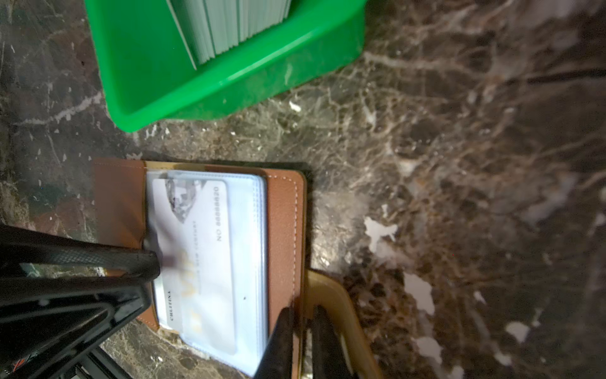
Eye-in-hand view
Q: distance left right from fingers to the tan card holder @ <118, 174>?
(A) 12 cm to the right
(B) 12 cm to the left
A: (B) 12 cm to the left
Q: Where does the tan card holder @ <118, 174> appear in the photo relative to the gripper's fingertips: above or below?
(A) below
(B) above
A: (B) above
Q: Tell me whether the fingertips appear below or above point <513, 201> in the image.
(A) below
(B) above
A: (A) below
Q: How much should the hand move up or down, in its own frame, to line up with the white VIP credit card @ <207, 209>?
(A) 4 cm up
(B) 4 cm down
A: (A) 4 cm up
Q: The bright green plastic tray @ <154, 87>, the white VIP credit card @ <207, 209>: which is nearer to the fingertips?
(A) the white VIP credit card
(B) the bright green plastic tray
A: (A) the white VIP credit card
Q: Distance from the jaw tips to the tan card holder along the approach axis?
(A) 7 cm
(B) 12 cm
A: (A) 7 cm
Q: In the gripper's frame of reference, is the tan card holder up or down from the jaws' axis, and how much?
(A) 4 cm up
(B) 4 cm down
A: (A) 4 cm up
